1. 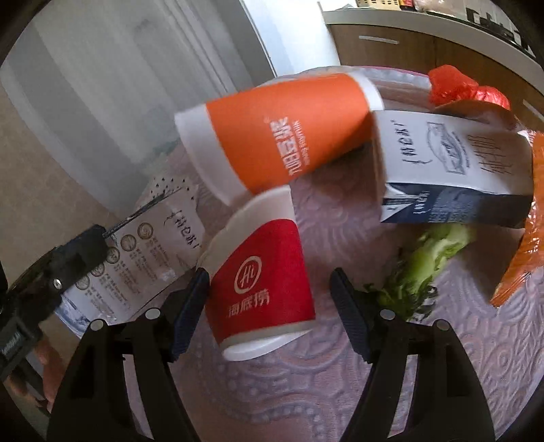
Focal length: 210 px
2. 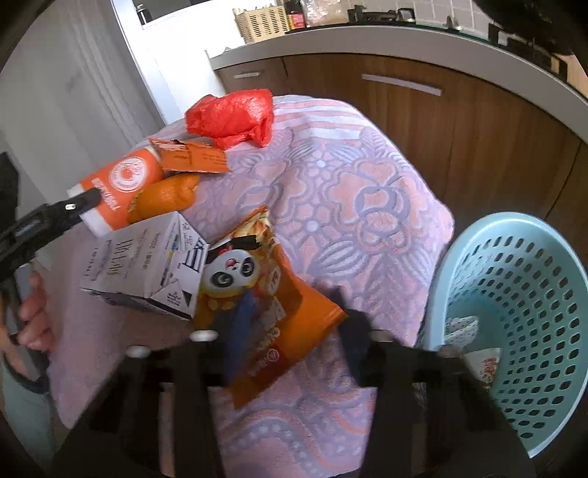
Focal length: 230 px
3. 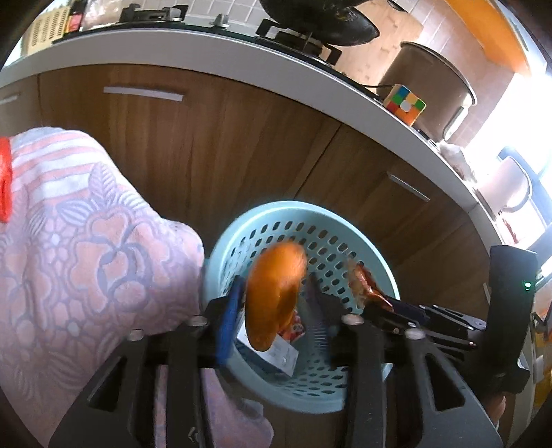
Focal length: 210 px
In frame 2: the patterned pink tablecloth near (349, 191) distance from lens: 0.169 m
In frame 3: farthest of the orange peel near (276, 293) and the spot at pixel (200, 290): the spot at pixel (200, 290)
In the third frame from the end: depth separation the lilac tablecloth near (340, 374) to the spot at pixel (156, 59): 0.503 m
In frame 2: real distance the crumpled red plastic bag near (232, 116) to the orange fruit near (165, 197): 0.119 m
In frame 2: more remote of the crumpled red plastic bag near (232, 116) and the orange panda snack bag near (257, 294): the crumpled red plastic bag
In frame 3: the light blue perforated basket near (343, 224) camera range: 0.313 m
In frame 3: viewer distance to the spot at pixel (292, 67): 0.201 m
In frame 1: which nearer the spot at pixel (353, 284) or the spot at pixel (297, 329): the spot at pixel (297, 329)
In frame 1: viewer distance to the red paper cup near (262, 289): 0.087 m
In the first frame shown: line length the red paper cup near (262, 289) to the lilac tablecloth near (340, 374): 0.069 m
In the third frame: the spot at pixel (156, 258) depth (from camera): 0.132 m
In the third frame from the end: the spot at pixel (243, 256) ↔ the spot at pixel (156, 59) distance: 0.982 m
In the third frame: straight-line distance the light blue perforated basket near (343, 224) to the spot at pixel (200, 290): 0.229 m
